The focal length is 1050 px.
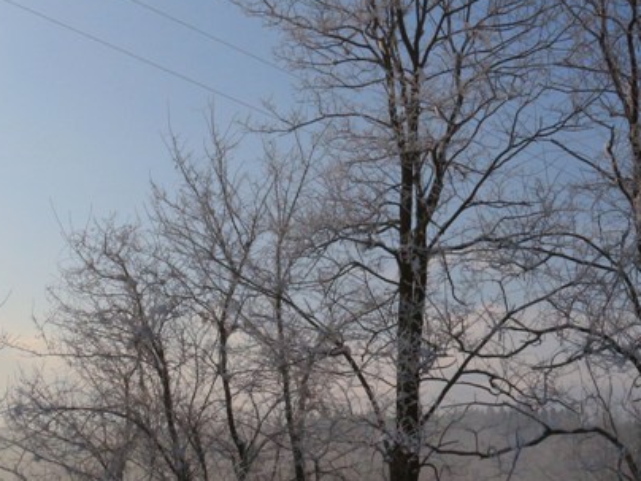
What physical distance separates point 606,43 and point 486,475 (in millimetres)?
4928

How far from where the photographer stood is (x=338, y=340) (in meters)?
11.5

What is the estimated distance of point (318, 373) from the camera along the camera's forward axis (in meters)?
11.5

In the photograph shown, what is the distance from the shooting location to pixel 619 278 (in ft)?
35.8

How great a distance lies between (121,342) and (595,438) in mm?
5654

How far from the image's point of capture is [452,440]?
1143cm

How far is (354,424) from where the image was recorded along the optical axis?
1133cm

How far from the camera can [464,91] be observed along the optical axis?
468 inches

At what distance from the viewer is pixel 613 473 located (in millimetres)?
11092

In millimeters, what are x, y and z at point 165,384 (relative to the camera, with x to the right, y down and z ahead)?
(-1872, 1746, 12520)

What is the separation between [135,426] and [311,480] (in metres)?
2.34

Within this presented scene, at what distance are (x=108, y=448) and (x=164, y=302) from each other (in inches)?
75.3

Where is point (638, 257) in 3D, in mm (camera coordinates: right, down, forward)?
(3121, 193, 10822)

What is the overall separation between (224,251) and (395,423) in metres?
3.03

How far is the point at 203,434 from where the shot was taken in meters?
12.3

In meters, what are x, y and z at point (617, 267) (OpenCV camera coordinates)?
(2.93, 0.29, 10.83)

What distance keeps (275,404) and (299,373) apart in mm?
646

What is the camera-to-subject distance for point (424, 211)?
12.0 meters
